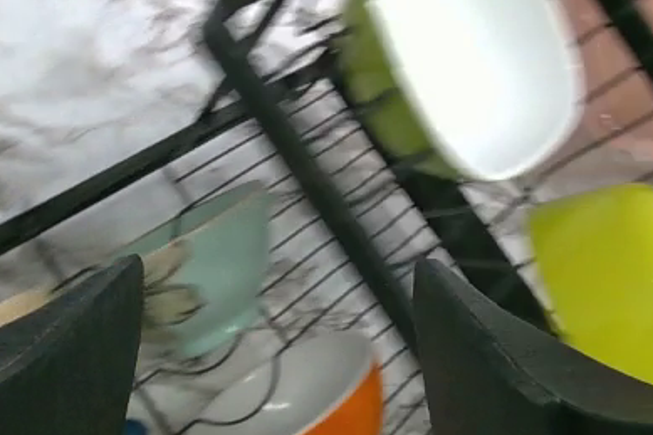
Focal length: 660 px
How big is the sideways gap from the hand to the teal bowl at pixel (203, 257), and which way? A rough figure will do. 4 centimetres left
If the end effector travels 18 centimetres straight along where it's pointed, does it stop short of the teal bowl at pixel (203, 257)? no
